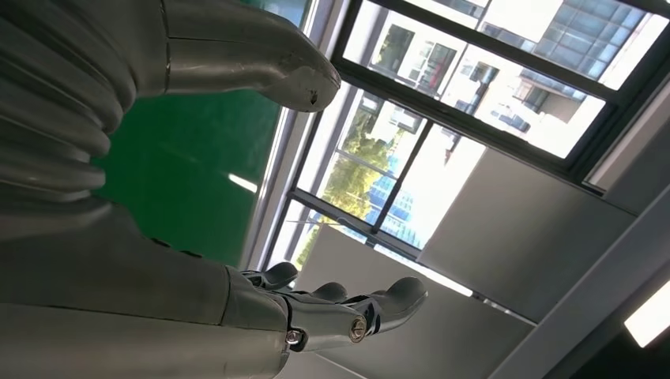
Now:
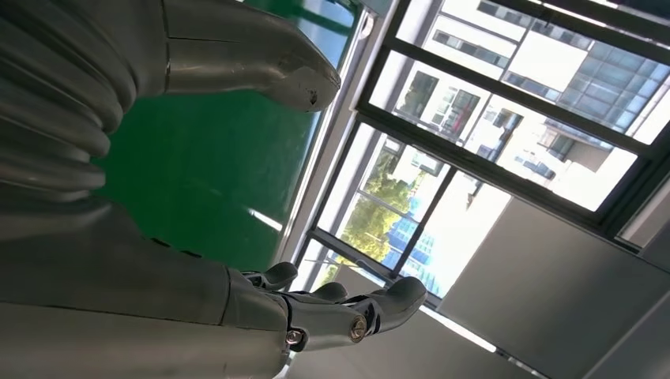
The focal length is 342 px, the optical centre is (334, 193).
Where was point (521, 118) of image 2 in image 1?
[496, 71]
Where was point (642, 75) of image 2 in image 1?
[615, 23]
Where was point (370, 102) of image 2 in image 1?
[345, 56]
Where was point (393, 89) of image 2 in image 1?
[368, 43]
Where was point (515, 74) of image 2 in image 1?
[491, 25]
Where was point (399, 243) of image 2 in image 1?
[380, 201]
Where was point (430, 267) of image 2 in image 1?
[411, 223]
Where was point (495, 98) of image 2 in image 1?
[471, 50]
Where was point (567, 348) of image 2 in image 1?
[537, 289]
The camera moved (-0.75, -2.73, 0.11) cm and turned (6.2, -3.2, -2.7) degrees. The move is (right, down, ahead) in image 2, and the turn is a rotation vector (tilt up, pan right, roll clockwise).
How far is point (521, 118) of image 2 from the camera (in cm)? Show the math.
Same point in image 1: (496, 71)
Lens distortion: small
Without the rotation = (496, 71) rotated by (-6.2, 3.2, 2.7) degrees = (519, 117)
Disparity in x = 519 - 521 = -2 px, too small to triangulate
Depth: about 270.7 cm
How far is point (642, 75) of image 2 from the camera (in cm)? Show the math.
Same point in image 1: (615, 23)
Lens distortion: small
Without the rotation = (615, 23) rotated by (-6.2, 3.2, 2.7) degrees = (642, 74)
Disparity in y = 74 - 75 = -1 px, too small to triangulate
Depth: about 238.3 cm
